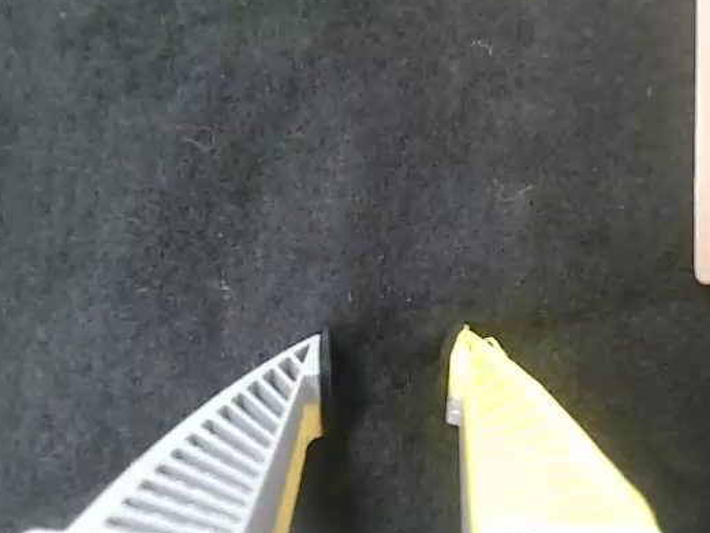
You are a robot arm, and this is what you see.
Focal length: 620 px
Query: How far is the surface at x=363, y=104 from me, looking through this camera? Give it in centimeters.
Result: 12.3
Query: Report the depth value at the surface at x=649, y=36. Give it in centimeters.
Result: 12.0
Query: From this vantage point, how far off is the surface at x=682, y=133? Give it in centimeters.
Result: 12.0
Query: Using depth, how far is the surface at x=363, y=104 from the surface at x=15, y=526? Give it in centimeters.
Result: 11.1
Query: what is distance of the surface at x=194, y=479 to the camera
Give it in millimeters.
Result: 86
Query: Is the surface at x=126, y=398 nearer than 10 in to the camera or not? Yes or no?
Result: Yes
